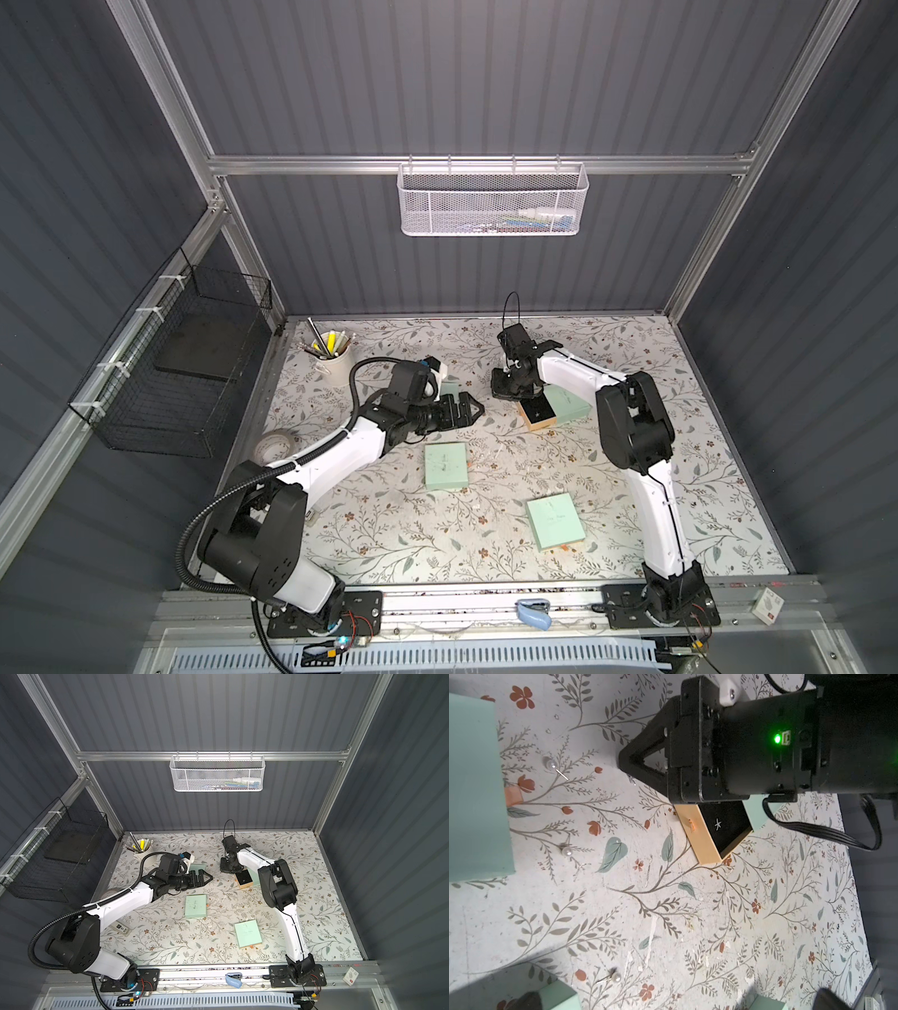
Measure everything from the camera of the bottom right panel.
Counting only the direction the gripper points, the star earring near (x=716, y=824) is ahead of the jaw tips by 19.3 centimeters.
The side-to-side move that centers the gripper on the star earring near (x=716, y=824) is 4.2 centimeters to the right.
